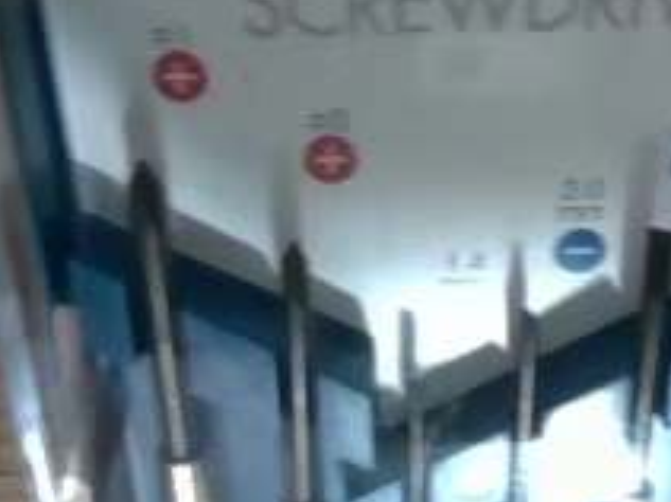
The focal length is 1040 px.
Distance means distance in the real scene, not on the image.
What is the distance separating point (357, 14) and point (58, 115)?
2.5 centimetres

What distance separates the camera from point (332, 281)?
89mm

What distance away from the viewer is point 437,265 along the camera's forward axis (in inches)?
3.45

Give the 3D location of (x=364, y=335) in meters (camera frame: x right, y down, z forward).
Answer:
(0.003, 0.007, 0.091)

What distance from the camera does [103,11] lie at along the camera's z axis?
0.259 feet

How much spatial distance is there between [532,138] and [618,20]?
0.038ft

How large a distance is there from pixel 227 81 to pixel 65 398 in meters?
0.035

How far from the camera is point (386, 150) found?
0.083 metres

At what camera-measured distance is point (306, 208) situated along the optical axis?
86 millimetres

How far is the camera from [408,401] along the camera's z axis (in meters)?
0.094

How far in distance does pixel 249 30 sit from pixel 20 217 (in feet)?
0.087

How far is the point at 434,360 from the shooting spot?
0.300 ft

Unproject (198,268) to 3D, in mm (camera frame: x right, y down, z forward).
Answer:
(-11, 1, 89)

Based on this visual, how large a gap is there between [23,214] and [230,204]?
0.058 feet

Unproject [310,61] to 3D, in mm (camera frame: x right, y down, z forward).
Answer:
(-2, -15, 80)

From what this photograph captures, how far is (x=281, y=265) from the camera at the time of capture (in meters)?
0.088

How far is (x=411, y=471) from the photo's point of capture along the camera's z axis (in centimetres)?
9.7
